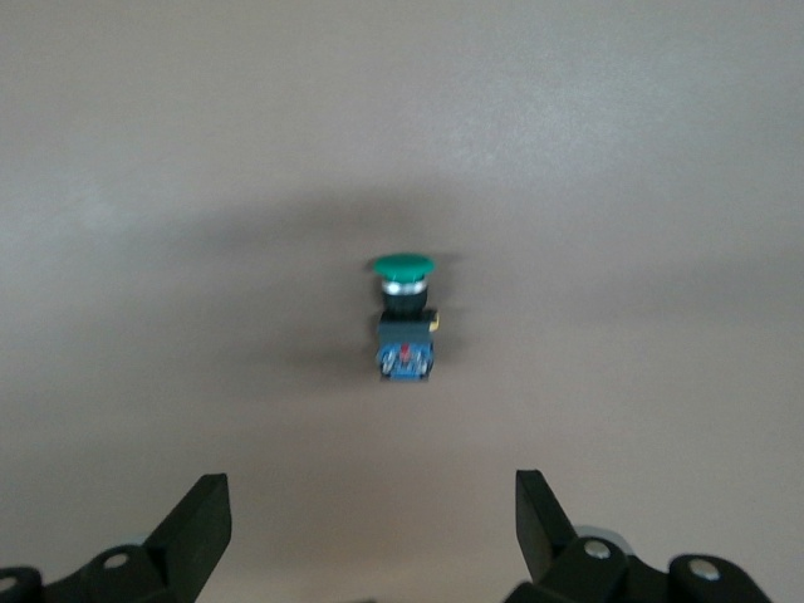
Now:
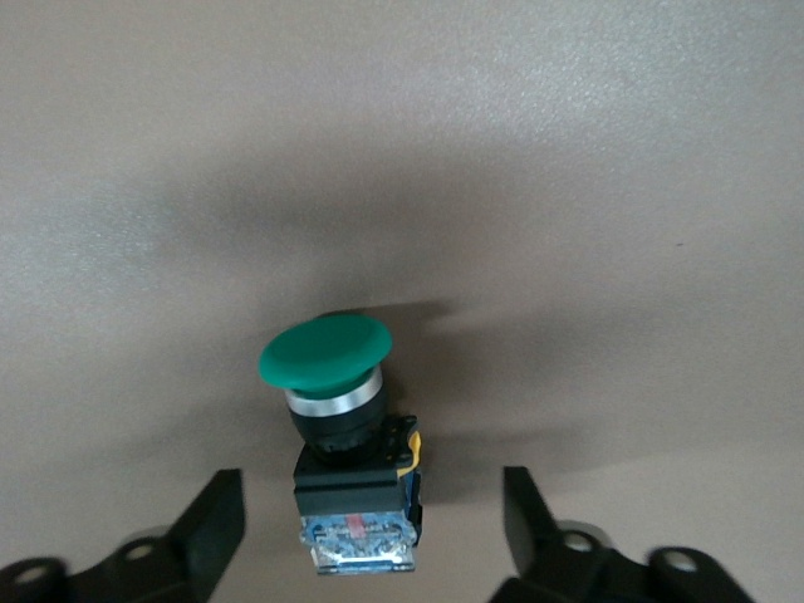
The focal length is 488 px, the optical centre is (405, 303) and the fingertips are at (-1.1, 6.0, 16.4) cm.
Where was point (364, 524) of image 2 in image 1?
[409, 350]
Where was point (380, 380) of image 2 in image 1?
[426, 284]
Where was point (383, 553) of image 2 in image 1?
[417, 366]
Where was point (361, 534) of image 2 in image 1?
[408, 355]
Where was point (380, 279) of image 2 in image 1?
[428, 241]
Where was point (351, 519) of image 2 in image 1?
[403, 347]
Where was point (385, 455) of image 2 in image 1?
[423, 319]
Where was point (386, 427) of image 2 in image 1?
[422, 311]
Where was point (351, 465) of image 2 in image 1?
[407, 319]
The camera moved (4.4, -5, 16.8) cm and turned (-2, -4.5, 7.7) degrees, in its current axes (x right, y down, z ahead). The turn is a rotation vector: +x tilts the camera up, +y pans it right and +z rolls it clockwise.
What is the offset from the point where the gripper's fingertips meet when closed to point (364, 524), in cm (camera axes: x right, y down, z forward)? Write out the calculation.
Match in image 1: (409, 350)
Lens distortion: small
Without the rotation = (409, 350) rotated by (2, 4.5, -7.7) degrees = (452, 330)
Disparity in y = 330 - 524 = -194 px
Pixels from centre = 330 - 303 = 27 px
Depth = (focal length × move down - pixels from centre × move ahead) / disparity = (488 × (-5) - 27 × 16.8) / (-194) = (-2440 - 453.6) / (-194) = -2893.6 / (-194) = 14.9 cm
Right of the camera = (x - centre x) × depth / focal length = (364 - 405) × 14.9 / 488 = -1.3 cm
Down from the camera = (y - centre y) × depth / focal length = (524 - 303) × 14.9 / 488 = 6.7 cm
Offset = (right, down, depth) - fingertips = (-1.3, 6.7, 14.9) - (-1.1, 6.0, 16.4) = (-0.2, 0.7, -1.5) cm
Is that point where the fingertips would close? yes
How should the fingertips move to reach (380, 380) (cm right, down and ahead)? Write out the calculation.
Match in image 1: (426, 284)
Lens distortion: small
Without the rotation = (426, 284) rotated by (2, 4.5, -7.7) degrees = (461, 262)
Disparity in y = 262 - 380 = -118 px
Pixels from centre = 262 - 303 = -41 px
Depth = (focal length × move down - pixels from centre × move ahead) / disparity = (488 × (-5) - (-41) × 16.8) / (-118) = (-2440 - (-688.8)) / (-118) = -1751.2 / (-118) = 14.8 cm
Right of the camera = (x - centre x) × depth / focal length = (380 - 405) × 14.8 / 488 = -0.8 cm
Down from the camera = (y - centre y) × depth / focal length = (380 - 303) × 14.8 / 488 = 2.3 cm
Offset = (right, down, depth) - fingertips = (-0.8, 2.3, 14.8) - (-1.1, 6.0, 16.4) = (0.3, -3.7, -1.6) cm
Is that point where the fingertips would close? no
